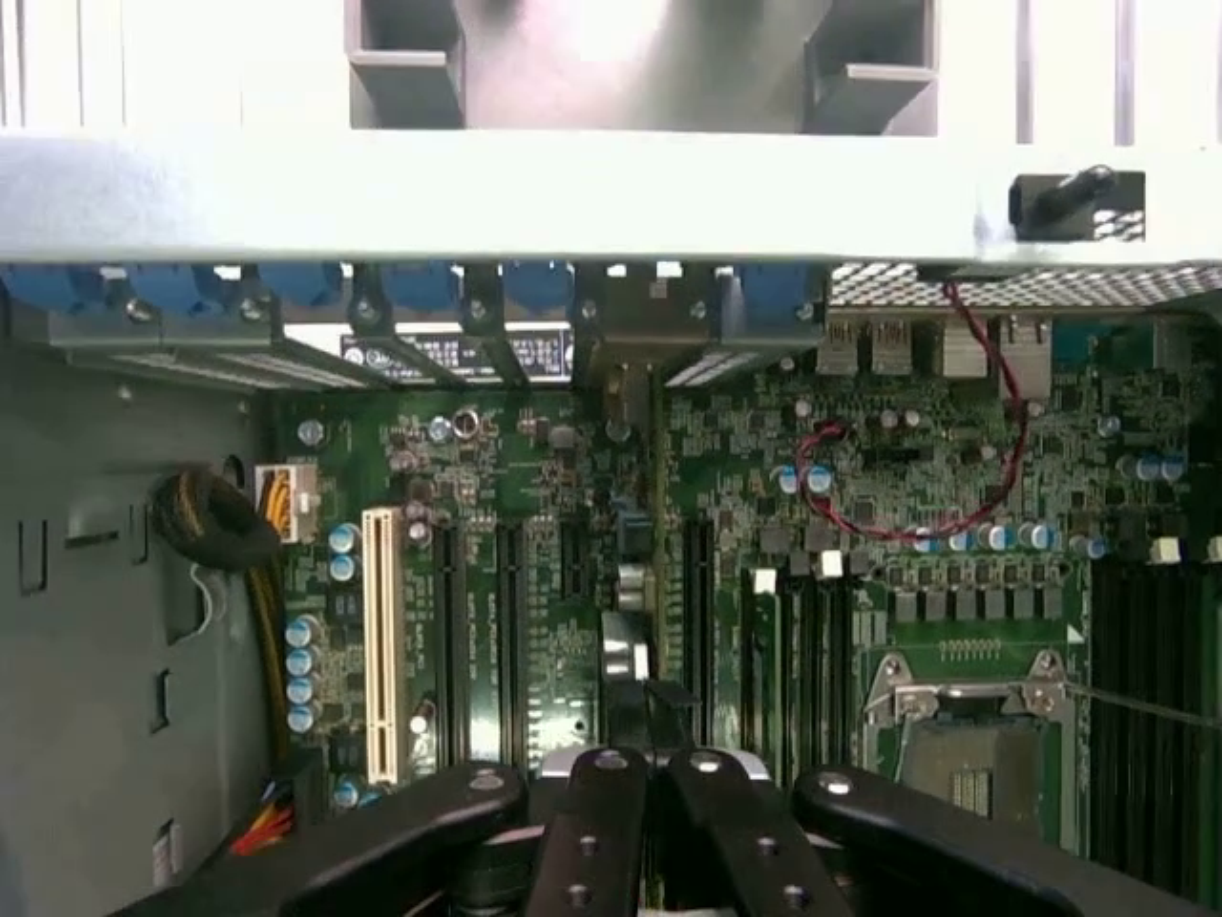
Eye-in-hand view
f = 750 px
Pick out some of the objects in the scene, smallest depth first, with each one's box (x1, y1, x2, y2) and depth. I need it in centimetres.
- white expansion slot: [361, 508, 411, 783], 23.3 cm
- blue capacitor: [284, 648, 317, 678], 23.6 cm
- blue capacitor: [286, 676, 315, 705], 23.7 cm
- blue capacitor: [284, 615, 319, 648], 23.7 cm
- blue capacitor: [286, 705, 317, 736], 23.7 cm
- blue capacitor: [328, 554, 357, 583], 23.8 cm
- blue capacitor: [328, 523, 359, 554], 23.8 cm
- blue capacitor: [332, 778, 361, 810], 24.1 cm
- black memory slot: [433, 525, 470, 768], 24.3 cm
- blue capacitor: [775, 466, 798, 495], 24.7 cm
- blue capacitor: [806, 464, 832, 495], 24.7 cm
- black memory slot: [496, 522, 529, 772], 24.7 cm
- black memory slot: [682, 520, 716, 745], 24.7 cm
- black memory slot: [821, 579, 855, 764], 25.0 cm
- black memory slot: [794, 579, 823, 770], 25.1 cm
- black memory slot: [737, 569, 762, 753], 25.2 cm
- blue capacitor: [1159, 455, 1188, 483], 25.5 cm
- green motherboard: [275, 321, 1222, 898], 25.9 cm

